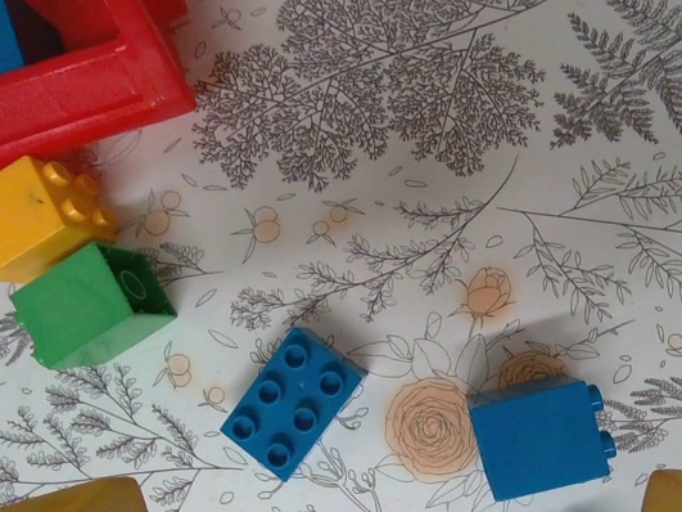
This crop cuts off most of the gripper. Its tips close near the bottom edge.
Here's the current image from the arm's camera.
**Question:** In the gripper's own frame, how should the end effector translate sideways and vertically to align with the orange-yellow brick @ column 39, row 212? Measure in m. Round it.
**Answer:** left 0.13, up 0.03

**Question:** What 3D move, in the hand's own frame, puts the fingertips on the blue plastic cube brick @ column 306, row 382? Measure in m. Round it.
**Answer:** left 0.03, down 0.03, forward 0.08

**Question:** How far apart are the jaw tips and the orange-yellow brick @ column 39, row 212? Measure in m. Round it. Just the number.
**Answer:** 0.17

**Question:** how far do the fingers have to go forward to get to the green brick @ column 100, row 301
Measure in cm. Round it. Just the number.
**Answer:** 9

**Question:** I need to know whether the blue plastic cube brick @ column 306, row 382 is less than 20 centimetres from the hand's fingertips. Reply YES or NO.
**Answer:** YES.

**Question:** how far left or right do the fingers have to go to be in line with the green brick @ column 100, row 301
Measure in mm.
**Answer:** left 103

